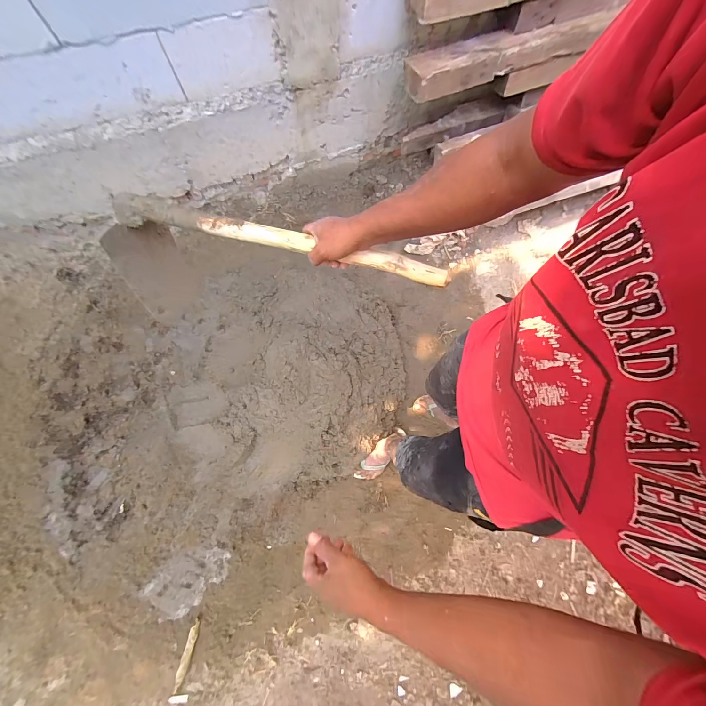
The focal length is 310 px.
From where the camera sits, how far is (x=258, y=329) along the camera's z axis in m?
1.210

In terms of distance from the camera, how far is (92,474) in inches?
48.49

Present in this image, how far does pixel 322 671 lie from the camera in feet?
3.517

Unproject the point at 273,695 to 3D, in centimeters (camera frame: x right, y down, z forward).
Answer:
(-27.1, 117.4, 105.7)

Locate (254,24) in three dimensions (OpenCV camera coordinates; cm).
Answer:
(-28.8, -96.5, 90.6)

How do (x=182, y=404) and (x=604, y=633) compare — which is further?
(x=182, y=404)

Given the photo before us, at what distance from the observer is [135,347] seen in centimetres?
134.0

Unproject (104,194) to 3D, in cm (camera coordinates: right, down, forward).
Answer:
(-99.2, -63.5, 123.3)

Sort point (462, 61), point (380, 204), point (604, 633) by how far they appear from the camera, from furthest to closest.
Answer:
point (462, 61) → point (380, 204) → point (604, 633)

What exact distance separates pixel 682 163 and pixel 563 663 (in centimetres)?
39.4

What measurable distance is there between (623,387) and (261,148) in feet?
4.764

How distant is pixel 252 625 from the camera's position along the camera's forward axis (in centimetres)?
109.8

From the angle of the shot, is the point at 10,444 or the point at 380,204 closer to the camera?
the point at 380,204

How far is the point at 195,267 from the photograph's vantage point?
53.11 inches

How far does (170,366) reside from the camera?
1331mm

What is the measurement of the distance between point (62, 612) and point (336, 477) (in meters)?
1.090

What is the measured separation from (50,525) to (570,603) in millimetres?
1968

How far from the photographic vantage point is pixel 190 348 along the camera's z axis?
1.360 meters

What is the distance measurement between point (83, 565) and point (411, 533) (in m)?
1.237

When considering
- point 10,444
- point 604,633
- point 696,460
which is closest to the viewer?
point 696,460

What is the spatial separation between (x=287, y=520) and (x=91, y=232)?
149.8cm

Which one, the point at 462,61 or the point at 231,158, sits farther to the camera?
the point at 231,158

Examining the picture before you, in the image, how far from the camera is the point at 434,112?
4.534 feet
